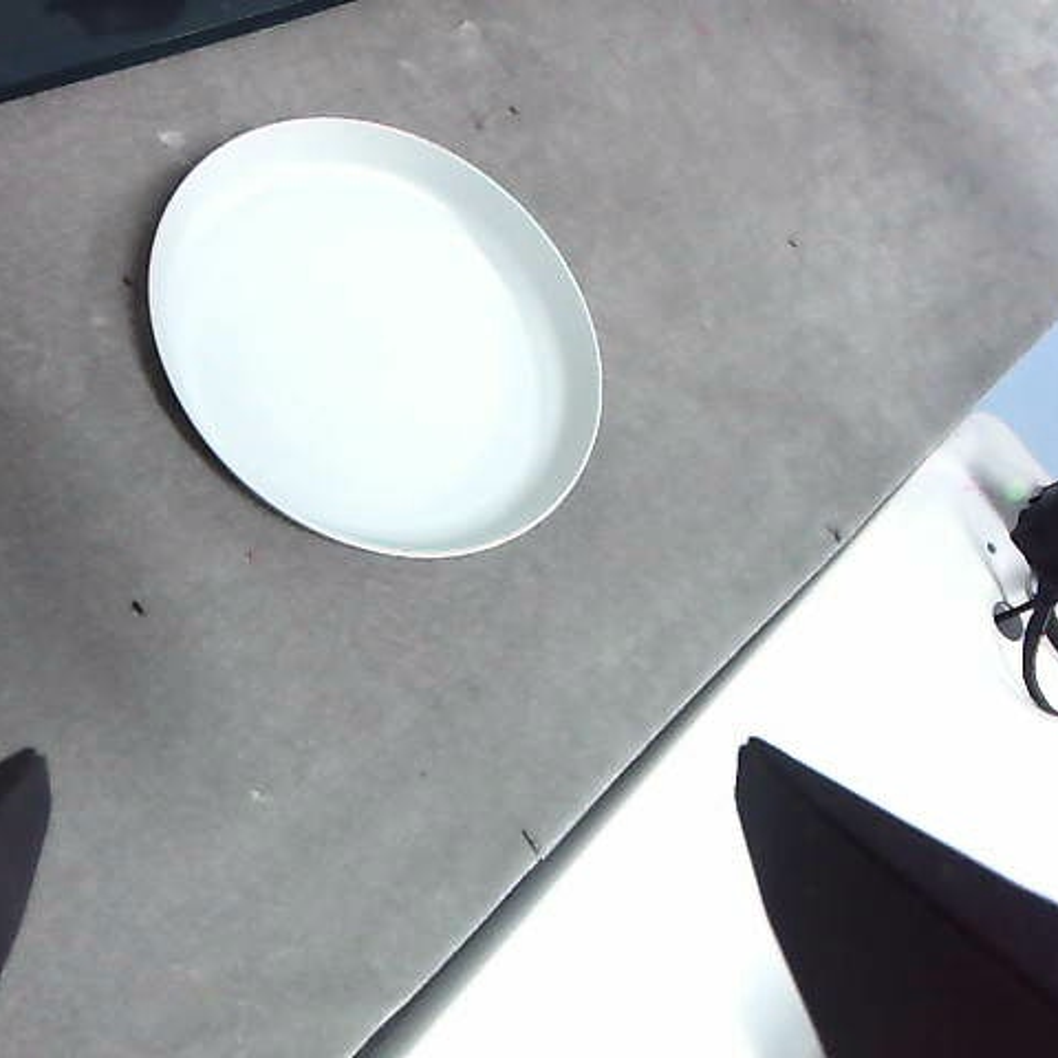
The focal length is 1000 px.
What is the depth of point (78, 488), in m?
0.34
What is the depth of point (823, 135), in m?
0.57
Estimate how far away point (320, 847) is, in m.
0.33
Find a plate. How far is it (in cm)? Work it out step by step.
Location: (375, 340)
Opposite edges: (202, 164), (550, 511)
Apparent size = sqrt((550 - 202)^2 + (511 - 164)^2) = 491 px
Physical size: about 18.8 cm
Distance from the camera = focal length * physical size / apparent size = 1000 * 18.8 / 491 = 38.3 cm
